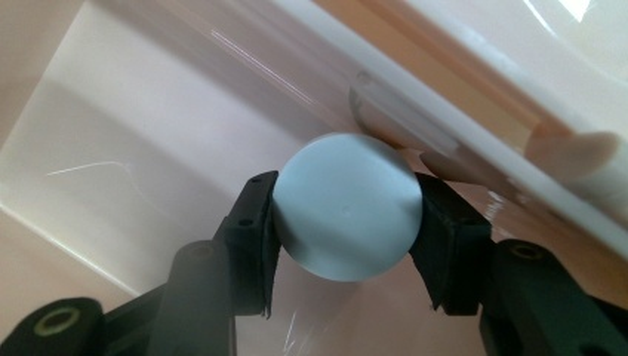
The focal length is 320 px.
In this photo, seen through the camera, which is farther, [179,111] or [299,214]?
[179,111]

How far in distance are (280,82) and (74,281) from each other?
15.3 centimetres

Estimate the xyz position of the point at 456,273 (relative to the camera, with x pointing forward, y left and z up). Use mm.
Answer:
(73, -33, -22)

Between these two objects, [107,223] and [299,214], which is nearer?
[299,214]

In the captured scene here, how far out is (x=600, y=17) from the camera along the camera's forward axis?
156 mm

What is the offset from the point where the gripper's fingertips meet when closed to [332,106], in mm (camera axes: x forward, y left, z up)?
(53, -1, 43)

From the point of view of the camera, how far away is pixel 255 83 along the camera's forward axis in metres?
0.166

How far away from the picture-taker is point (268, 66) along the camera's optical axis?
0.536 ft

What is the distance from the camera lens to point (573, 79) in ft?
0.533

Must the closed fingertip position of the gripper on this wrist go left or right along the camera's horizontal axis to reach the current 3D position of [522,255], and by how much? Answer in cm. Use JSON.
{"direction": "right", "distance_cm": 3.4}

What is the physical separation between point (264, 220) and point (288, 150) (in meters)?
0.095

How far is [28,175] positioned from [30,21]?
8.1 centimetres

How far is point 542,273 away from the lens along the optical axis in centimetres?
6.1

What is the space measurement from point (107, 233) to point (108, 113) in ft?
0.222

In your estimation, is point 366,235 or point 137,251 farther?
point 137,251

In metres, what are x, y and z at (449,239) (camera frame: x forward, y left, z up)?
(0.073, -0.031, -0.014)

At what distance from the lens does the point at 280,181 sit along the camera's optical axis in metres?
0.086

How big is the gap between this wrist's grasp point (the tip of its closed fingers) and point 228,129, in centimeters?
8.6

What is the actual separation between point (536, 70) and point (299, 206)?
152 mm

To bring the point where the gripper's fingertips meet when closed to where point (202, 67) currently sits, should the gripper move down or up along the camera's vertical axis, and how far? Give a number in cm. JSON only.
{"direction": "up", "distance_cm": 6.3}

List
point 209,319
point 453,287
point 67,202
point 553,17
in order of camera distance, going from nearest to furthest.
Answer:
point 209,319 < point 453,287 < point 553,17 < point 67,202

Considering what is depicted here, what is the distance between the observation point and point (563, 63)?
0.528ft

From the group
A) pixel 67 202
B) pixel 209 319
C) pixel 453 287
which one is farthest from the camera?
pixel 67 202

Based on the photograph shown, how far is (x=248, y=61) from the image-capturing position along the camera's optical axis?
0.164 m

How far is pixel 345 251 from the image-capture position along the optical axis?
0.087m

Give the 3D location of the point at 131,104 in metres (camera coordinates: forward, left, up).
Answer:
(0.171, 0.097, 0.039)

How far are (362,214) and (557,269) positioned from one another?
4.2 cm
